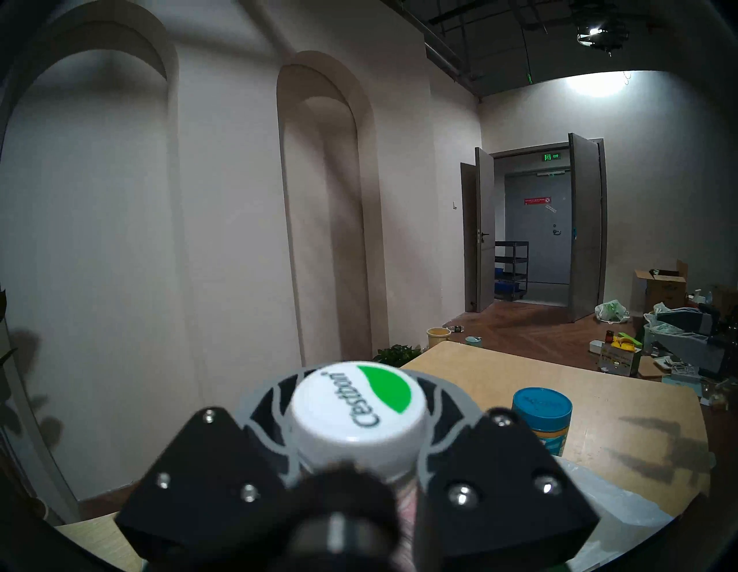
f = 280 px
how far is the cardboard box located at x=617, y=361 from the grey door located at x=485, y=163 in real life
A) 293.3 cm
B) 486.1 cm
A
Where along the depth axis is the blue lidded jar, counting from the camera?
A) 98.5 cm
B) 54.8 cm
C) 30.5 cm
C
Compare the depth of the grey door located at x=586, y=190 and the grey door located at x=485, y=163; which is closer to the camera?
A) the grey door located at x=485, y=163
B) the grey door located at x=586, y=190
B
